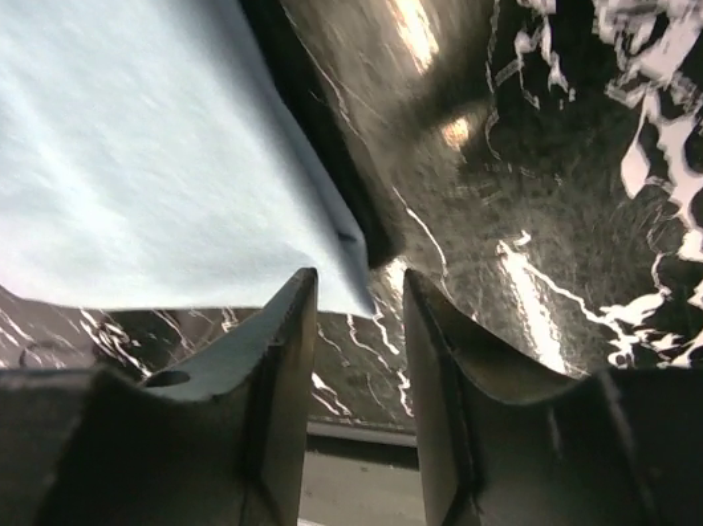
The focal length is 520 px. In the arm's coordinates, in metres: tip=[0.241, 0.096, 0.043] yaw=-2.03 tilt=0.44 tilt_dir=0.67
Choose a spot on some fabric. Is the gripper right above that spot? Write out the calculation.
Fabric: pixel (125, 162)
Going straight down, the gripper lands at: (401, 208)
Error right in the image ≈ -0.101 m
Error up in the image ≈ 0.004 m
Image right, in the arm's axes = (cos(yaw), sin(yaw)) = (cos(-2.03), sin(-2.03)) = (-0.443, -0.896)
Image up, in the arm's axes = (-sin(yaw), cos(yaw)) = (0.896, -0.443)
Move = error right * image right + error up * image up = -0.101 * (-0.443, -0.896) + 0.004 * (0.896, -0.443) = (0.048, 0.089) m
Goal = tip + move = (0.241, 0.096) + (0.048, 0.089) = (0.289, 0.185) m
Distance to move = sqrt(0.048^2 + 0.089^2) = 0.101 m
Lined up (within 0.02 m)? 0.101 >= 0.02, so no
